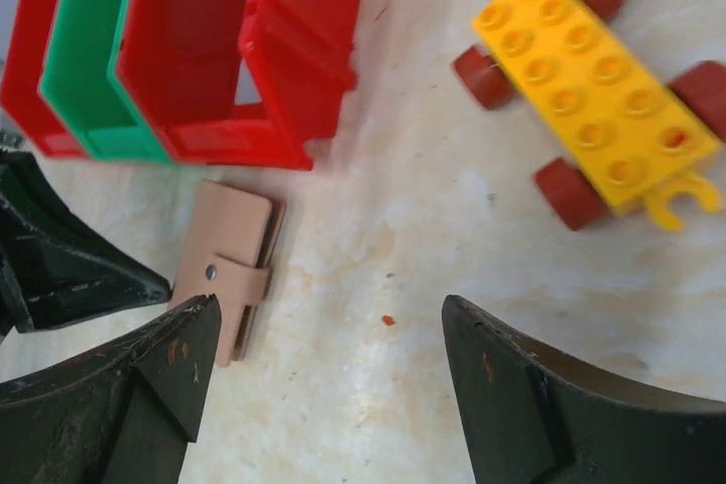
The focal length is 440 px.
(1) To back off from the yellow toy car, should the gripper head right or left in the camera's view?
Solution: left
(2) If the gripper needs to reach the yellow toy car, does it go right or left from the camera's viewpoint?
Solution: right
